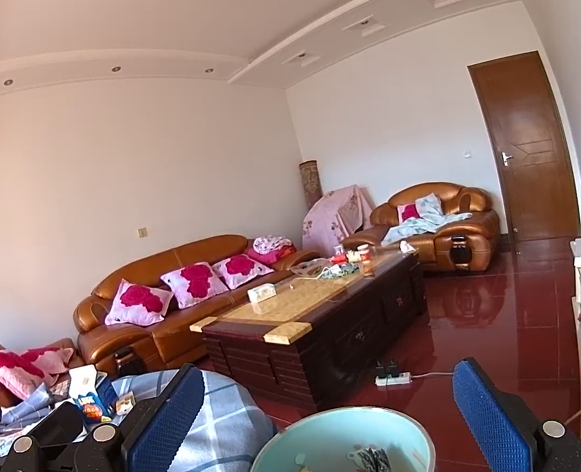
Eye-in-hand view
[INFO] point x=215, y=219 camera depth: 3.6 metres
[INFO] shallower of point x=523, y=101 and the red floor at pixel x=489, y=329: the red floor at pixel x=489, y=329
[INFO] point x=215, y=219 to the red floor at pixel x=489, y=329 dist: 2.9 metres
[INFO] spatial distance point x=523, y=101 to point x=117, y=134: 4.3 metres
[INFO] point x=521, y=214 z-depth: 3.0 metres
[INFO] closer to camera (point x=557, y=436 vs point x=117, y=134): point x=557, y=436
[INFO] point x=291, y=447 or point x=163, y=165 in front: point x=291, y=447
